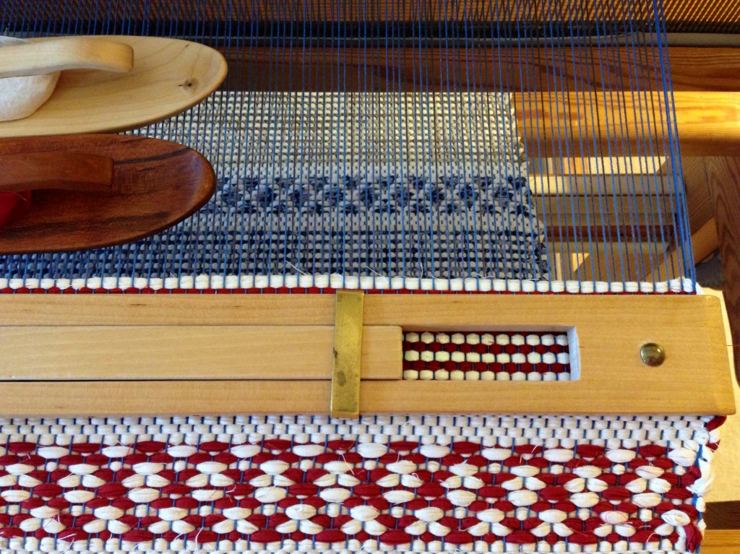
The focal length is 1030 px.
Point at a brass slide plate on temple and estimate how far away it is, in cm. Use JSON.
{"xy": [346, 355], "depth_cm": 36.9}
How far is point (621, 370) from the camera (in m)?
0.373
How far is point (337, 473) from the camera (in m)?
0.379
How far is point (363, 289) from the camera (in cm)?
38.5
